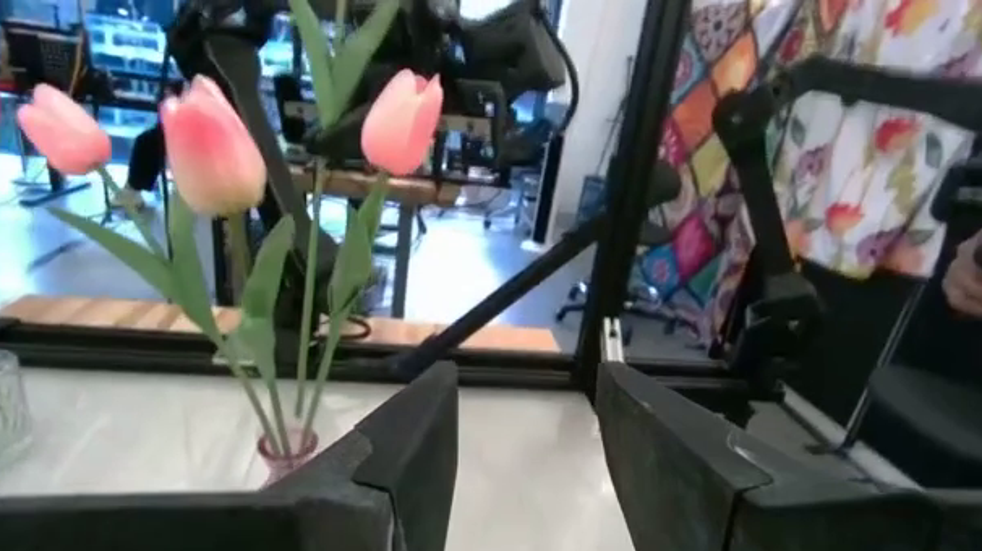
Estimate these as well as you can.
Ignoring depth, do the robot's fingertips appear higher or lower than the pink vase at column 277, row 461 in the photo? The robot's fingertips are higher in the photo.
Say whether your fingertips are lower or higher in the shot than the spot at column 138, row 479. The fingertips are higher in the shot.
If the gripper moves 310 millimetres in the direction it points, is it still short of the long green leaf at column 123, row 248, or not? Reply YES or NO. NO
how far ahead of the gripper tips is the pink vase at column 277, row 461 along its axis Still 17.7 centimetres.
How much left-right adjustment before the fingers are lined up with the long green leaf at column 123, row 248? Roughly 19.5 centimetres left.
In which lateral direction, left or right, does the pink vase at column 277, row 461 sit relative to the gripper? Easy: left.
